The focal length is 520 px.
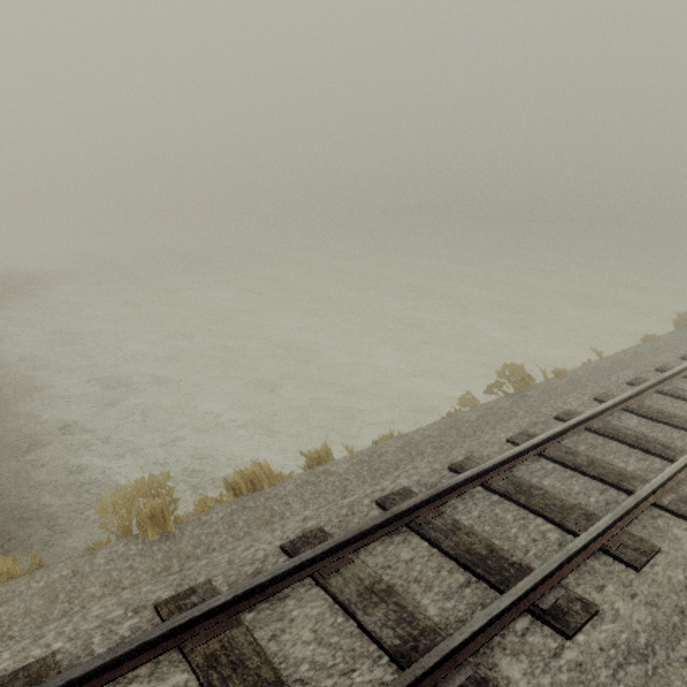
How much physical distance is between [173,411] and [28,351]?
6.14 m

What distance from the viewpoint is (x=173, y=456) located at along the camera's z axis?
362 inches

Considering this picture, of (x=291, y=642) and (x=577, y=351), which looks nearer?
(x=291, y=642)

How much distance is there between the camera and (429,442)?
8560mm

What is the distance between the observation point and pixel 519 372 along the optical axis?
36.1ft

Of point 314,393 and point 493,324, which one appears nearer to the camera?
point 314,393

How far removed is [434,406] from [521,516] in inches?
231

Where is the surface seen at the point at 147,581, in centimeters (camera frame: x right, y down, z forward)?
(-203, 245, 538)

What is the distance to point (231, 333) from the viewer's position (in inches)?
670

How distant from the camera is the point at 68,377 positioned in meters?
12.4

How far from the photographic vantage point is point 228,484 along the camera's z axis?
7445mm

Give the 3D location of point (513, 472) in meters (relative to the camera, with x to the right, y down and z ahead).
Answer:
(2.36, 1.80, 7.49)

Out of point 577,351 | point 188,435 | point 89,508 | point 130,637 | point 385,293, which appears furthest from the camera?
point 385,293

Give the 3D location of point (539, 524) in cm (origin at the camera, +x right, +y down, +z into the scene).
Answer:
(231, 214, 639)

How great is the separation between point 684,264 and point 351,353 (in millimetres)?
32463

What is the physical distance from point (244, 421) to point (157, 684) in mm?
6767

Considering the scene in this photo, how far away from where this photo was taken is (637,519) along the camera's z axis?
21.6 ft

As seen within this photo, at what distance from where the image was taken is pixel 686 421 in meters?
9.22

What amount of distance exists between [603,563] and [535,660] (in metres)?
1.70

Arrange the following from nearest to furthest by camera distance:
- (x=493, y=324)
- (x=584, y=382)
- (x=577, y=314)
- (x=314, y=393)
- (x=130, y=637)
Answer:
(x=130, y=637) < (x=584, y=382) < (x=314, y=393) < (x=493, y=324) < (x=577, y=314)

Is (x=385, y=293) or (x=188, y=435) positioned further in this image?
(x=385, y=293)
